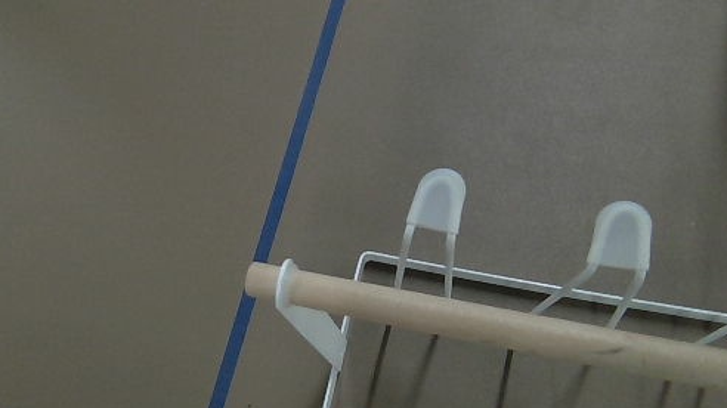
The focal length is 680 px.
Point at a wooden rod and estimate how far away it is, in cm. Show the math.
Position in the image: (684, 362)
Edge pixels: (527, 353), (534, 315)
Size in pixels = sqrt((534 - 527)^2 + (353 - 315)^2) = 39 px
True size: about 1.3 cm
Distance = focal length * true size / size in pixels = 680 * 1.3 / 39 = 22.7 cm
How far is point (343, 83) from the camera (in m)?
0.47
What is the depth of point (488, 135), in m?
0.43
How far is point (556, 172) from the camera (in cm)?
42.0
